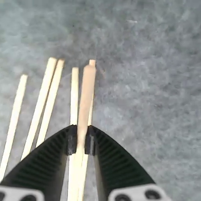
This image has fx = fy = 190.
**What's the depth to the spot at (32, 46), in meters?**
roughly 0.15 m

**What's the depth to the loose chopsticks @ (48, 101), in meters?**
roughly 0.17 m

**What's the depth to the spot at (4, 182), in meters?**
roughly 0.08 m

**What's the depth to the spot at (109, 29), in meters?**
roughly 0.14 m

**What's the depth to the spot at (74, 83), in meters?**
roughly 0.16 m

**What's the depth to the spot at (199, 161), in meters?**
roughly 0.19 m

